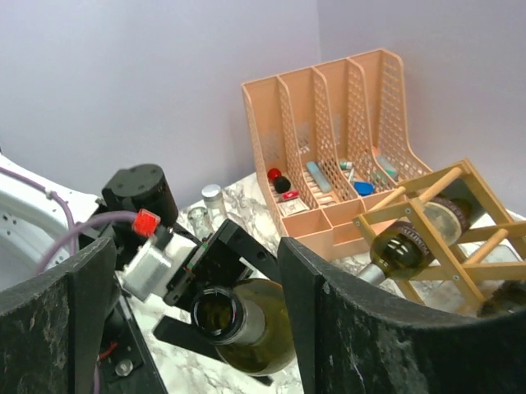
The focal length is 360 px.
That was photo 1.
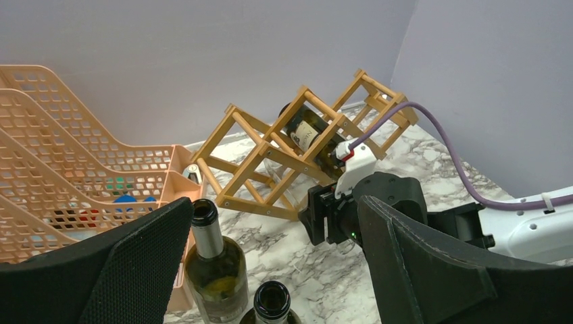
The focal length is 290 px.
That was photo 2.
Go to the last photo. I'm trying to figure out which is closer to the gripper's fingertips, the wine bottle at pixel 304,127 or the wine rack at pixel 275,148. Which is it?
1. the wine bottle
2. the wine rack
2
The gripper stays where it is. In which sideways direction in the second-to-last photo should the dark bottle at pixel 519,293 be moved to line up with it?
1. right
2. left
2
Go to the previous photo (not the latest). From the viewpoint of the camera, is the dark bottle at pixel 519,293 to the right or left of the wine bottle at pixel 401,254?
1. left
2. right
2
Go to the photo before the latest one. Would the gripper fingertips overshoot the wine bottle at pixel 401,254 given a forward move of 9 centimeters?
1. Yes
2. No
2
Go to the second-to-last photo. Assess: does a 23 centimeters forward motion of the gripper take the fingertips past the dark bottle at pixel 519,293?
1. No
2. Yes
2
